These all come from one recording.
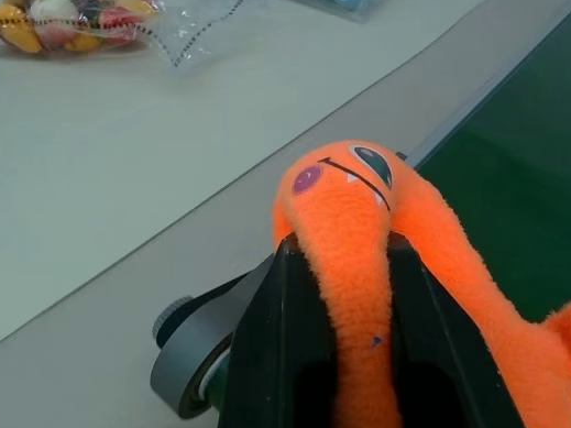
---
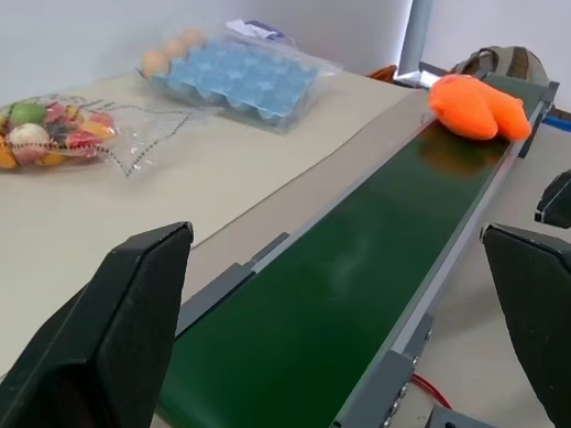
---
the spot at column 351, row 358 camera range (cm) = 20.1
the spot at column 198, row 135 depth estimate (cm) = 54.6
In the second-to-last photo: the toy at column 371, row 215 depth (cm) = 8.1
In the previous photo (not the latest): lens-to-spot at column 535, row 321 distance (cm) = 13.4
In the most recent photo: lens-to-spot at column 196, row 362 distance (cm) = 19.4
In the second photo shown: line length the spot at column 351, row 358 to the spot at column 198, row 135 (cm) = 40.7
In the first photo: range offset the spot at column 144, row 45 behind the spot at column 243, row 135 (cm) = 7.8
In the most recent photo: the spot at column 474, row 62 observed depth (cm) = 144.7
